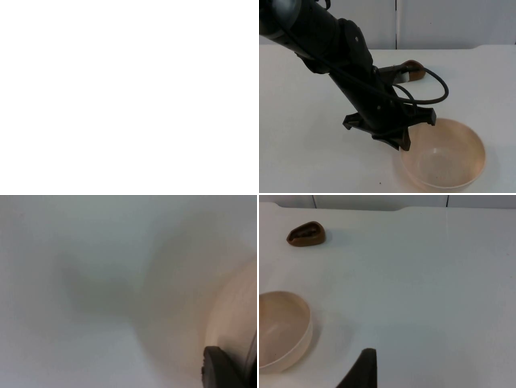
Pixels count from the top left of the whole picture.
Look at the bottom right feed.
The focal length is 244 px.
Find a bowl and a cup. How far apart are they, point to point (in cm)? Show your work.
Bowl: at (281, 329), depth ~ 45.9 cm
Cup: at (305, 234), depth ~ 61.2 cm
Difference in the image plane ~ 21.8 cm
Depth difference = 61.2 - 45.9 = 15.3 cm
Total distance = sqrt(difference in the image plane**2 + depth difference**2) = sqrt(21.8**2 + 15.3**2) = 26.6 cm
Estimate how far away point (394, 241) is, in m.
0.626
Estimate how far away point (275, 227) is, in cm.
68.5
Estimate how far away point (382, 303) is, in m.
0.497
